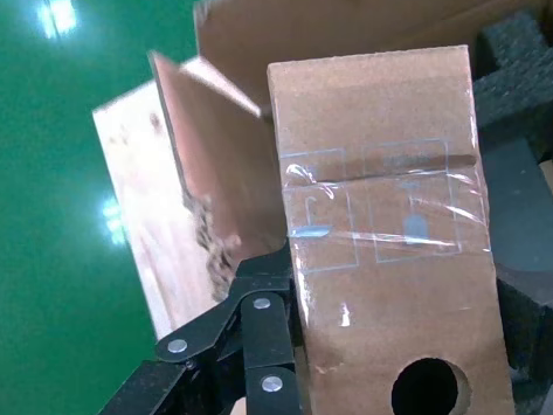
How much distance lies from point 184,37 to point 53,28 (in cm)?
15.5

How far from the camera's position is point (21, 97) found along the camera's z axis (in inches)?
23.31

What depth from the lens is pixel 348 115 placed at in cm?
13.2

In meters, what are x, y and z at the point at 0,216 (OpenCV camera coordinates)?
(-0.294, 0.011, 0.584)

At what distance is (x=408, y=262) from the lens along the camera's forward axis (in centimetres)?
12.7

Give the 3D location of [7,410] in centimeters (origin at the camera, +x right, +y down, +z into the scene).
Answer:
(-27.9, 21.4, 55.6)

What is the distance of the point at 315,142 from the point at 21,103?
1.798 feet

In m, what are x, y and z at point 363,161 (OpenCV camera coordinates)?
(0.023, -0.012, 0.130)

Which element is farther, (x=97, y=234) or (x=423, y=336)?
(x=97, y=234)

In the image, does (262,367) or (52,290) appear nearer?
(262,367)

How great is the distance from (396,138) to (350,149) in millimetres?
12

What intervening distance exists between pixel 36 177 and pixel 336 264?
0.523 metres

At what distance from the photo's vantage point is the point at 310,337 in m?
0.128

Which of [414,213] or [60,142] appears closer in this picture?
[414,213]

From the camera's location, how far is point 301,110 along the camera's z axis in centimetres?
13.3

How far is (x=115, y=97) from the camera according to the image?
0.557 m

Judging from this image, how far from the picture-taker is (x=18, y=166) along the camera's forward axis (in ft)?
1.917

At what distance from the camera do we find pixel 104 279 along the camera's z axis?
537 millimetres

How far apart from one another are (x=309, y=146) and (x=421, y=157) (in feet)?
0.095

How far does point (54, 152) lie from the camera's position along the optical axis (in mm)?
572
